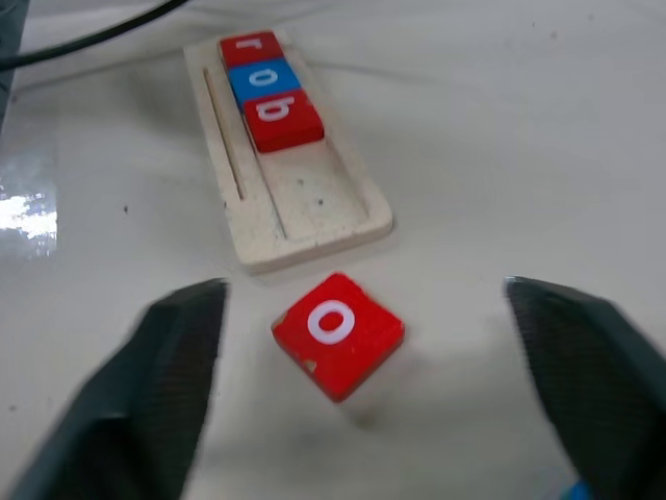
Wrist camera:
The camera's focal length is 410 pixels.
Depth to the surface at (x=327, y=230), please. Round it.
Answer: 16 cm.
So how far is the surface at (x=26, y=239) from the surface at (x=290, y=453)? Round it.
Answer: 14 cm or so.
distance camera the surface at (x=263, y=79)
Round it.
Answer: Roughly 21 cm.
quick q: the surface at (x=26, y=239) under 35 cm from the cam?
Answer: Yes.
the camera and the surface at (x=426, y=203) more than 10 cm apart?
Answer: Yes.
